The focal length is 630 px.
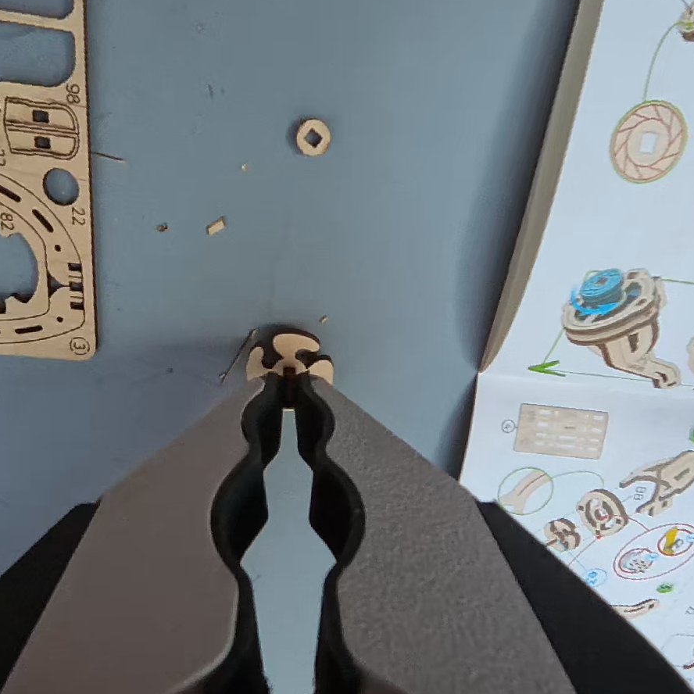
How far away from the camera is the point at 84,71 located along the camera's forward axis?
0.13 meters

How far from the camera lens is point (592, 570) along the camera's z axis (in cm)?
18.7

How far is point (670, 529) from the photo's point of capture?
0.18 meters

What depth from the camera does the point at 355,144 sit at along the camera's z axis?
0.484ft

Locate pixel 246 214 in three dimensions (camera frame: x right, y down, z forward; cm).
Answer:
(-2.4, -2.9, 15.0)

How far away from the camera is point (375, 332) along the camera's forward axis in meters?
0.16

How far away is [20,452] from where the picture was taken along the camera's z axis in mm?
166

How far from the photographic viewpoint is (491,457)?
0.17 meters

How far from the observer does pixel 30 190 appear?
14.0cm

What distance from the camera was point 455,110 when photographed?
147 millimetres
